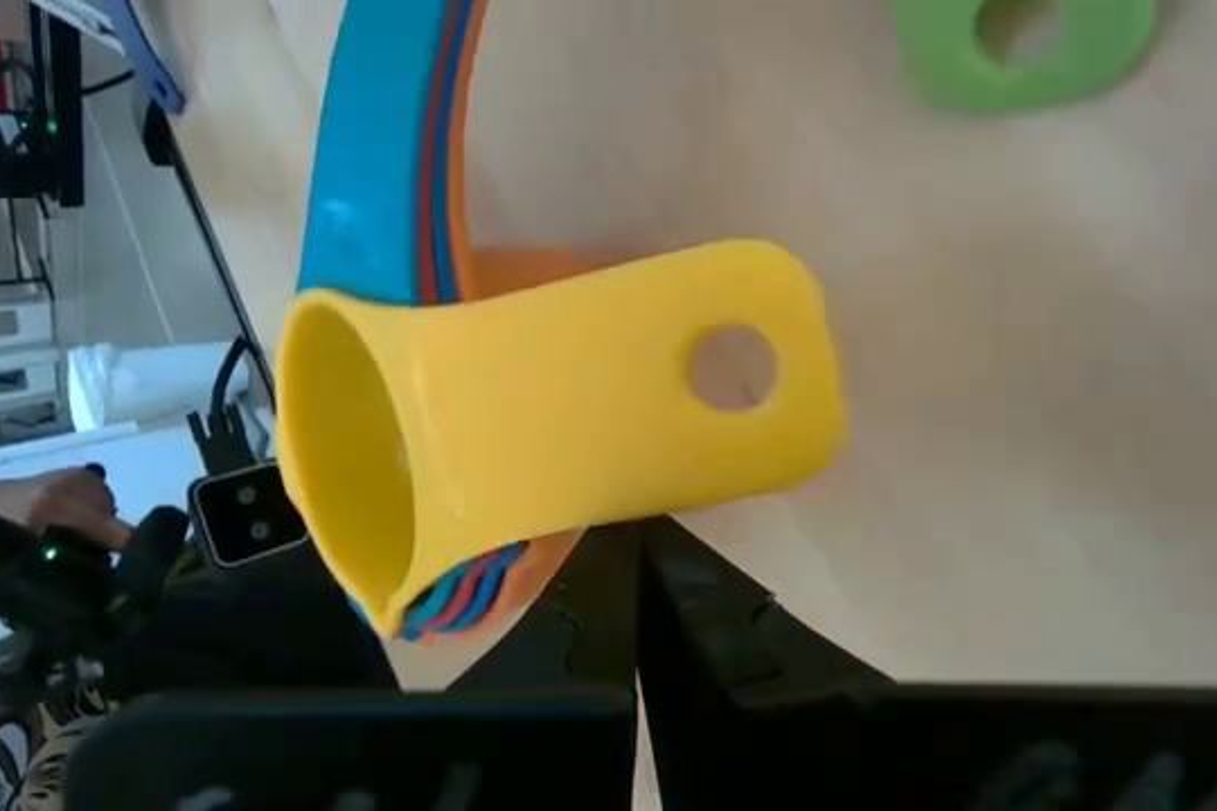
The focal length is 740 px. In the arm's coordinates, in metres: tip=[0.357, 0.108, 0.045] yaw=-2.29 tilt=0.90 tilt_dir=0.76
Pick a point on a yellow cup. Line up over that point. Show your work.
Yellow cup: at (494, 420)
Spot straight below the gripper: (831, 461)
Gap right in the picture ≈ -0.013 m
Gap up in the picture ≈ 0.018 m
Picture right, in the arm's axes = (cos(yaw), sin(yaw)) = (cos(-2.29), sin(-2.29)) = (-0.659, -0.752)
Picture up, in the arm's axes = (-sin(yaw), cos(yaw)) = (0.752, -0.659)
Move = gap right · picture right + gap up · picture up = -0.013 · (-0.659, -0.752) + 0.018 · (0.752, -0.659) = (0.022, -0.002) m
New position = tip + move = (0.357, 0.108) + (0.022, -0.002) = (0.379, 0.106) m
Distance to move = √(0.022² + (-0.002)²) = 0.022 m
Already lined up (within 0.02 m)? 0.022 ≥ 0.02, so no
